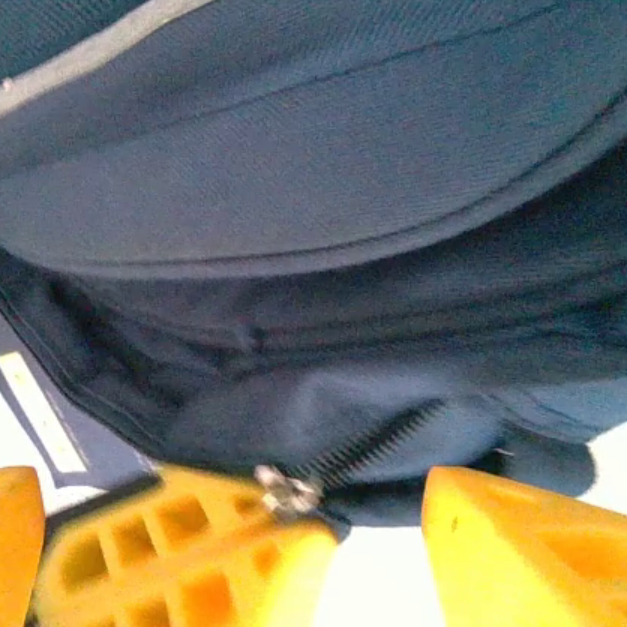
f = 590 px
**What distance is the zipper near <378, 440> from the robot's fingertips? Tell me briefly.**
It measures 0.040m.

